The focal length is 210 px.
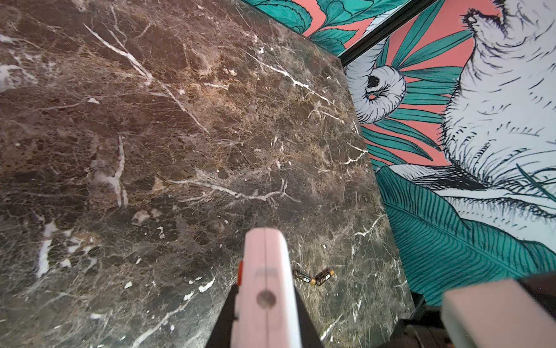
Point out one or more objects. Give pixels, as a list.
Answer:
- remote (265, 252)

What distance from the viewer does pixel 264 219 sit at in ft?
1.06

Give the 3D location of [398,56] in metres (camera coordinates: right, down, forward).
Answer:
(0.355, -0.327, 0.660)

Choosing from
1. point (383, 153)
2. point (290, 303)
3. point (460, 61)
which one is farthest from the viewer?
point (383, 153)

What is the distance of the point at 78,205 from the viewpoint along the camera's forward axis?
0.584 feet

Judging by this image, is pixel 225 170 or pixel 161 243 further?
pixel 225 170

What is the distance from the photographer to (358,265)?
1.526 ft

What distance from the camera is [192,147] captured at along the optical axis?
270 millimetres

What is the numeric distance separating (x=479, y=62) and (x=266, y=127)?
0.56 m

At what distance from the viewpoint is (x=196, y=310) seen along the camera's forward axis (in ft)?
0.74

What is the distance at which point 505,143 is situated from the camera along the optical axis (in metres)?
0.52

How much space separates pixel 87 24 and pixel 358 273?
22.24 inches

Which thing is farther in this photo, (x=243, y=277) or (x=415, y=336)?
(x=415, y=336)

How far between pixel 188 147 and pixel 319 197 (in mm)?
268

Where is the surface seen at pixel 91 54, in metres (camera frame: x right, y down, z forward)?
(-0.202, -0.122, 0.215)

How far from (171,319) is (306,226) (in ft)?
0.79

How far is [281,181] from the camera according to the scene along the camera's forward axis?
0.37 metres

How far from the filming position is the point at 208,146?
0.29 meters
